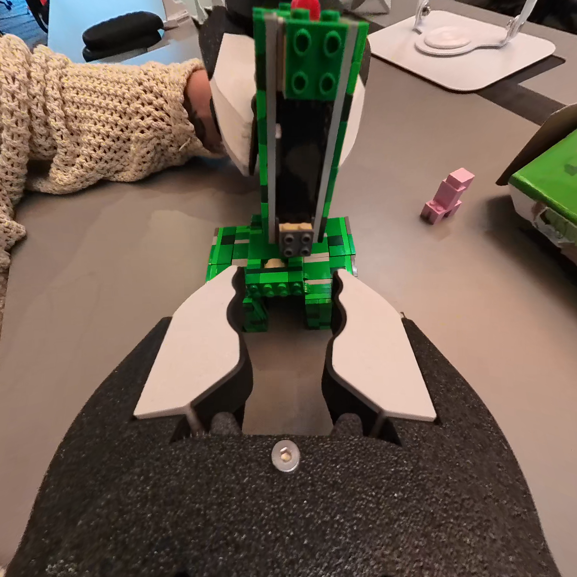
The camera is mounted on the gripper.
<question>10 cm — is the pink lego pig at (446, 196) closer than that to the camera?</question>
<answer>no</answer>
<question>What's the range from the camera to the surface at (157, 236) (centimeters)?</question>
<answer>25.0 cm</answer>
<question>For my depth test, please say which of the surface at (394, 398) and the surface at (203, 160) is the farther object.</question>
<answer>the surface at (203, 160)</answer>
<question>Give the 3D distance separating the surface at (157, 236) and the pink lego pig at (446, 196). Measure in centimeters.</question>
<answer>27.0 cm</answer>
<question>The surface at (0, 360) is less than 43 cm from camera, true?</question>
<answer>yes</answer>
<question>what's the real distance the surface at (0, 360) to the surface at (203, 160)
Measure in centimeters.</question>
<answer>27.8 cm</answer>
<question>What's the distance from my viewpoint to the surface at (489, 26) (centimeters)?</question>
<answer>35.7 cm</answer>
